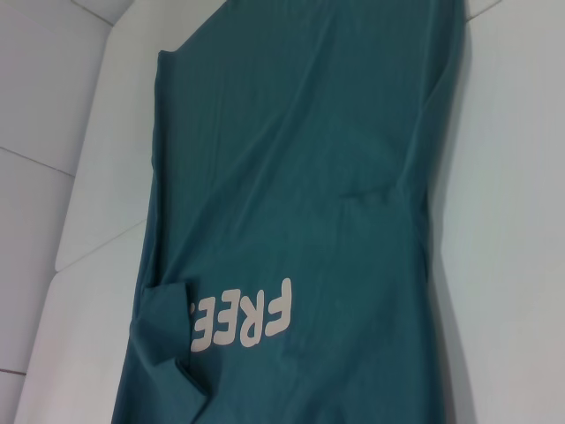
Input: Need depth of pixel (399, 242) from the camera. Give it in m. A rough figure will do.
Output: 0.38 meters
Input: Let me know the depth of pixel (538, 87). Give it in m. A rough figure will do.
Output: 0.34 meters
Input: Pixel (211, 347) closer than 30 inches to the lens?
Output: yes
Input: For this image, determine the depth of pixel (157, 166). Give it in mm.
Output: 735 millimeters
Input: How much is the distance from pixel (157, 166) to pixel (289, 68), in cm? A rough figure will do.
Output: 25 centimeters
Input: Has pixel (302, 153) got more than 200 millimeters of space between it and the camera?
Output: yes
